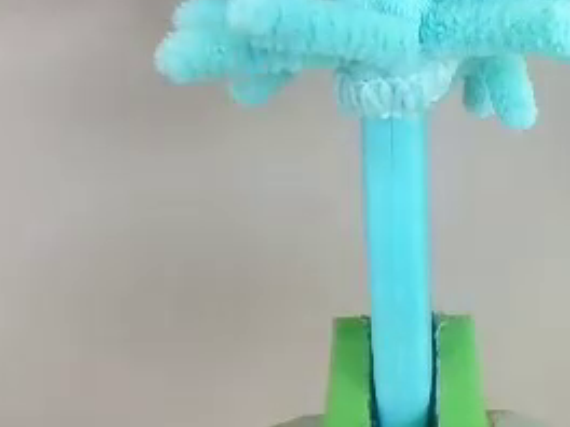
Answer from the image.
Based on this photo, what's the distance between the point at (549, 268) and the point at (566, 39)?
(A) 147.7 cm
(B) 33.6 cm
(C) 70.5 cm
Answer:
(B) 33.6 cm
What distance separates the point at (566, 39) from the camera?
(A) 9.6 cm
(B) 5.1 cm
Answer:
(A) 9.6 cm
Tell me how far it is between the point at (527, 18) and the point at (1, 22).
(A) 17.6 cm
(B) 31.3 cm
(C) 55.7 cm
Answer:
(B) 31.3 cm
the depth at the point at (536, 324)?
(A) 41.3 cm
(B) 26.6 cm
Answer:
(A) 41.3 cm
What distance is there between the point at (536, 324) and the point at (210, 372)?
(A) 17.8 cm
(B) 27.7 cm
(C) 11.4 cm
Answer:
(A) 17.8 cm
